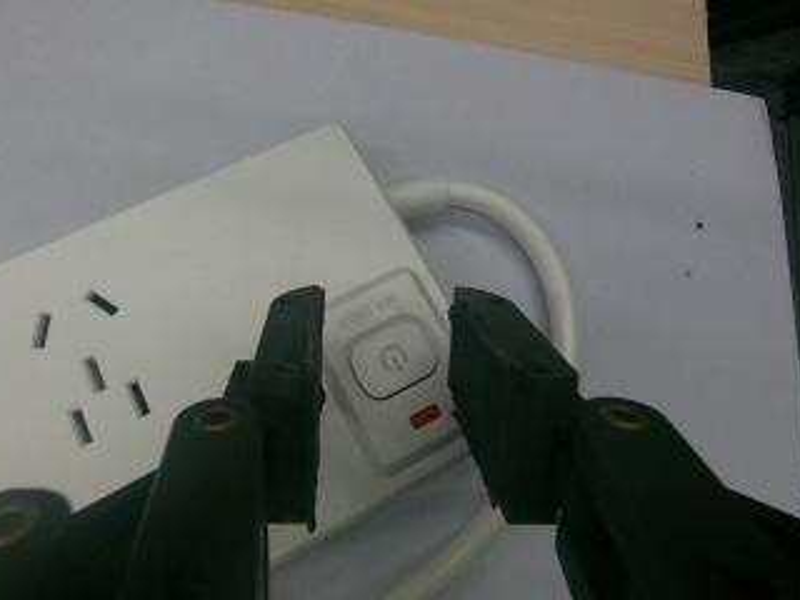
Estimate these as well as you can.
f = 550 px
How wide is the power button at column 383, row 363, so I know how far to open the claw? approximately 1.3 cm
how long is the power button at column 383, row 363 approximately 1.8 cm
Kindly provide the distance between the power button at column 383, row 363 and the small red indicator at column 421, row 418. approximately 1.4 cm
